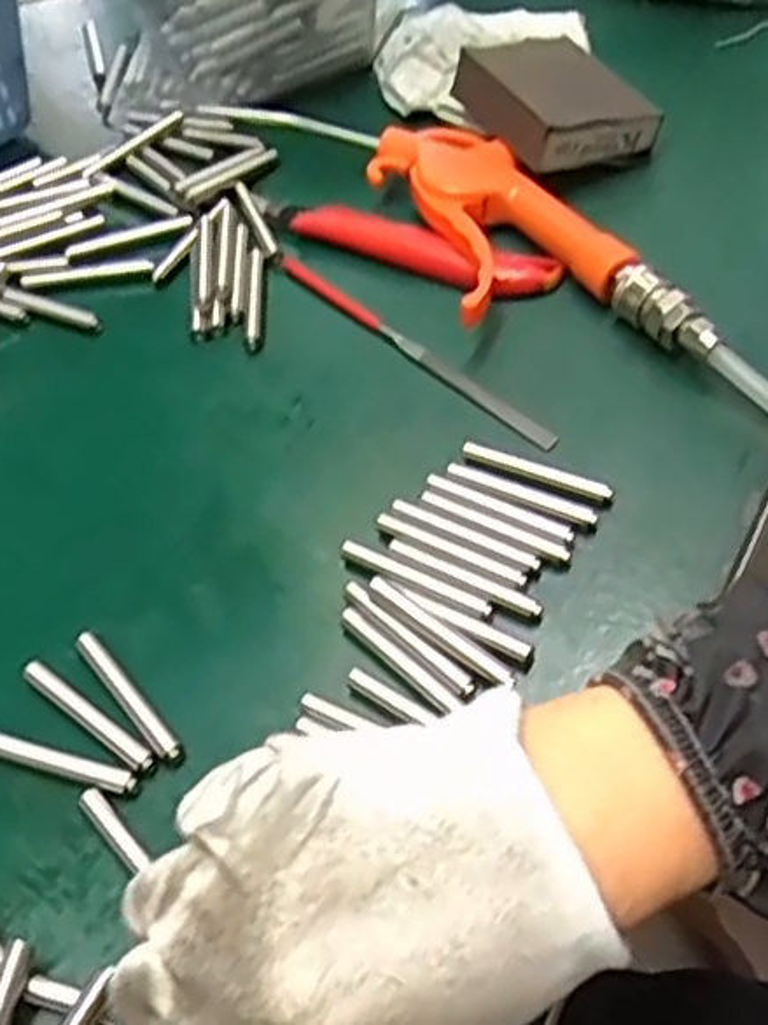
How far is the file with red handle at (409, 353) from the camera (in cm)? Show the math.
Endpoints: (279, 258), (554, 447)
Physical size ≈ 13.8 cm
Size in the image = sqrt((554 - 279)^2 + (447 - 258)^2) = 334 px
Focal length ≈ 1050 px
Depth = focal length * physical size / size in the image = 1050 * 13.8 / 334 = 43.4 cm
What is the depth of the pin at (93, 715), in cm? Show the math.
Endpoints: (26, 663), (150, 768)
Physical size ≈ 5.2 cm
Size in the image = sqrt((150 - 26)^2 + (768 - 663)^2) = 162 px
Depth = focal length * physical size / size in the image = 1050 * 5.2 / 162 = 33.7 cm
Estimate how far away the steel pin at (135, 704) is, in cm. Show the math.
Endpoints: (80, 633), (178, 762)
Physical size ≈ 5.3 cm
Size in the image = sqrt((178 - 80)^2 + (762 - 633)^2) = 162 px
Depth = focal length * physical size / size in the image = 1050 * 5.3 / 162 = 34.4 cm
